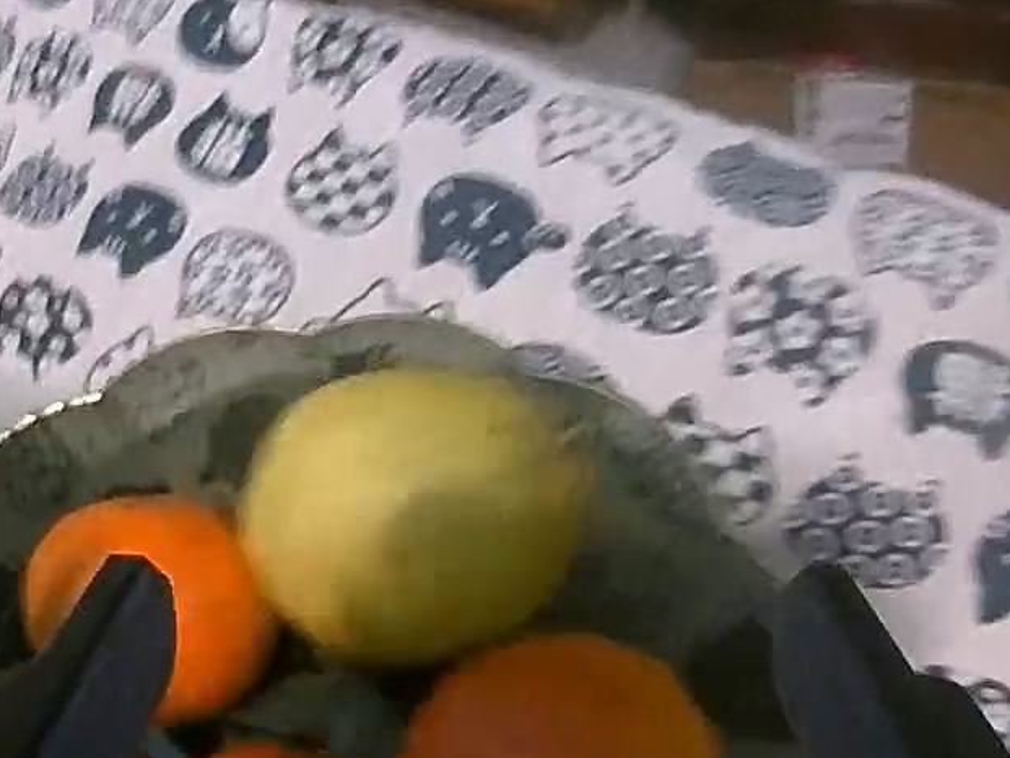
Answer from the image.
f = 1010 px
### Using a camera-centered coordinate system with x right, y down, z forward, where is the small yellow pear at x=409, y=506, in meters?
(-0.012, 0.037, 0.202)

